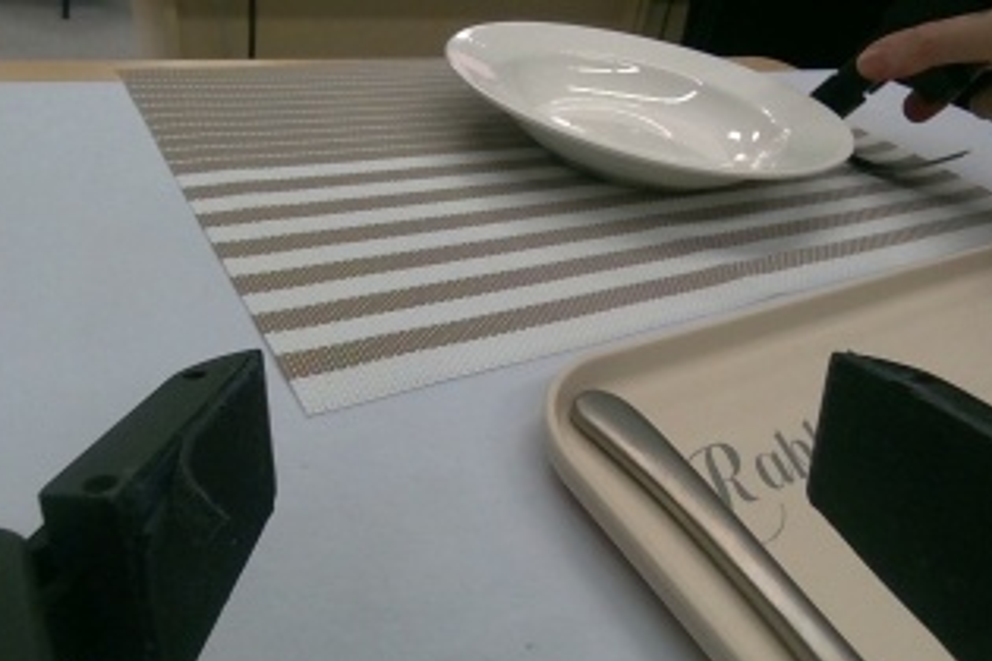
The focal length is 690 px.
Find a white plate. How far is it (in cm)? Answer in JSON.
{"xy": [656, 114], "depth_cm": 41.0}
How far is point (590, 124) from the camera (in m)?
0.383
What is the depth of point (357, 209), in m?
0.279
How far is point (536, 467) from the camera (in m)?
0.184
